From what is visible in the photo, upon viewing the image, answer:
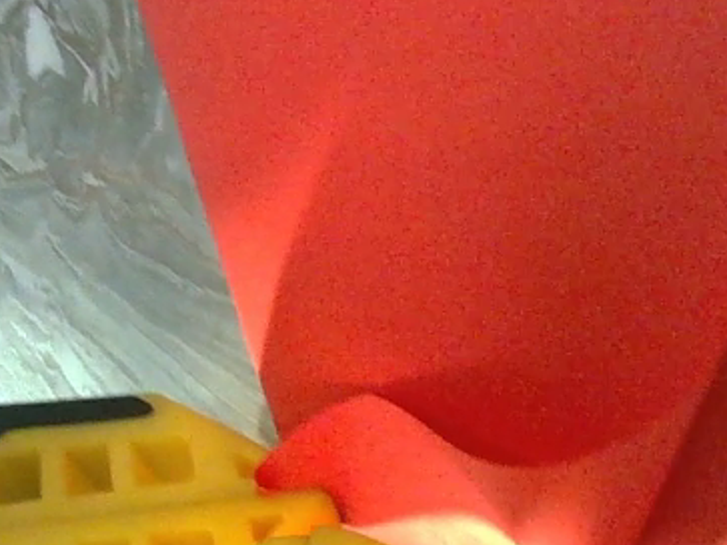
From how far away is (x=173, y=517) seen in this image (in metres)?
0.12

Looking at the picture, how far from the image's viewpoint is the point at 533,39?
9.4 cm

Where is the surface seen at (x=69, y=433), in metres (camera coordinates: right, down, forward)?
(-0.052, 0.029, 0.134)

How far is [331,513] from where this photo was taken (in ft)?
0.44

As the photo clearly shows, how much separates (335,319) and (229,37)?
5.2 centimetres

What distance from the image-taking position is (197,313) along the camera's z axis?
165 mm

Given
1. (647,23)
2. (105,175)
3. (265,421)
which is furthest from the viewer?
(105,175)

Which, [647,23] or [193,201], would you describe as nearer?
[647,23]

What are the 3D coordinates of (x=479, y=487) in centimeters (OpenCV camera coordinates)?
(1.7, 3.1, 11.4)

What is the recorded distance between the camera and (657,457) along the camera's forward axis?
9.4cm

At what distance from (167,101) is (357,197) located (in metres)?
0.06

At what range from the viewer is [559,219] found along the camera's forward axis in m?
0.10

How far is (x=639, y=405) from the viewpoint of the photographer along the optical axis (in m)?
0.09

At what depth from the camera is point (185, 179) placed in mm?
156

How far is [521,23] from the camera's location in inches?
3.73

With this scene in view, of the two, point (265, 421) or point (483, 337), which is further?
point (265, 421)

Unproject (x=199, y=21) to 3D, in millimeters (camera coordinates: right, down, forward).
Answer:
(-30, -46, 140)

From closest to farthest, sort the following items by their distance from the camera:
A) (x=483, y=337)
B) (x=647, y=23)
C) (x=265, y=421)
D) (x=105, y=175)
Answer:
(x=647, y=23) → (x=483, y=337) → (x=265, y=421) → (x=105, y=175)

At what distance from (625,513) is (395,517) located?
42 mm

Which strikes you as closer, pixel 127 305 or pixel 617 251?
pixel 617 251

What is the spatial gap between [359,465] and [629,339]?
0.182ft

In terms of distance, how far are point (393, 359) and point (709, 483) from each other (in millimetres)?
49
